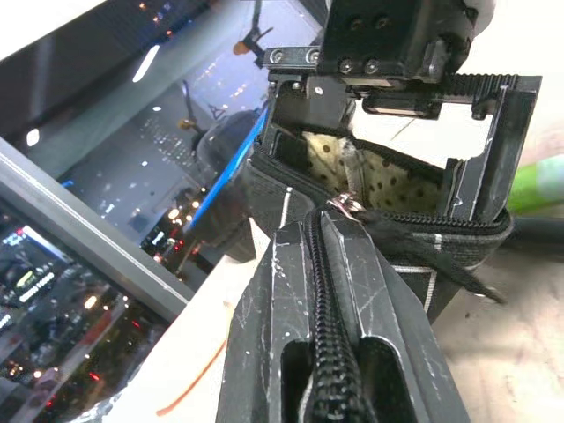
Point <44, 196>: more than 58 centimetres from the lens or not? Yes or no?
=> Yes.
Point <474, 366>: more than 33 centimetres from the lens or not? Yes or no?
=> No.
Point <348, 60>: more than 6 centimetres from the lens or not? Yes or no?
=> Yes.
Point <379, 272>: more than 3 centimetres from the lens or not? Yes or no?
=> Yes.
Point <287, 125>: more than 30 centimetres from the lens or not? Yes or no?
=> No.
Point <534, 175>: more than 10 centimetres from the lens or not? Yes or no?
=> Yes.
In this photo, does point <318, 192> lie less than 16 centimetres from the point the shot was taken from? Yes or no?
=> Yes.
